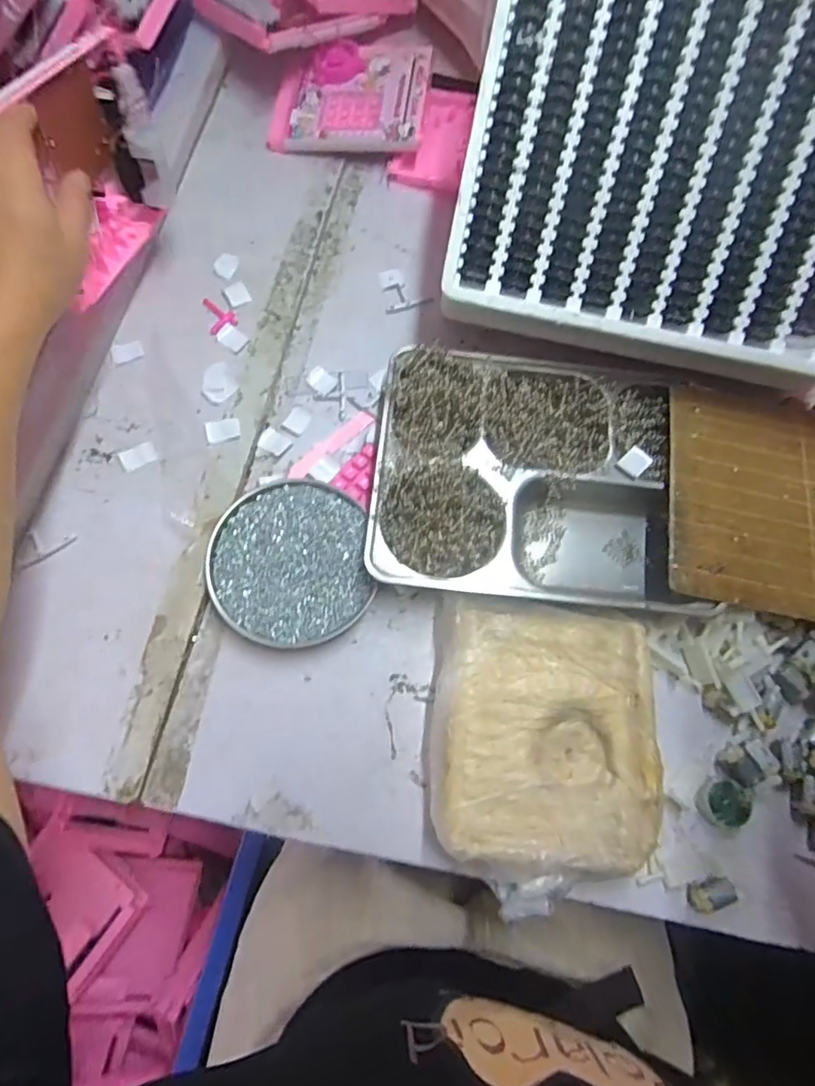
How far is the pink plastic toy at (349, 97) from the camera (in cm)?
59.2
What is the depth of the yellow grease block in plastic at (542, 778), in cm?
41.8
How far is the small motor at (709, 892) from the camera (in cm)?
39.7
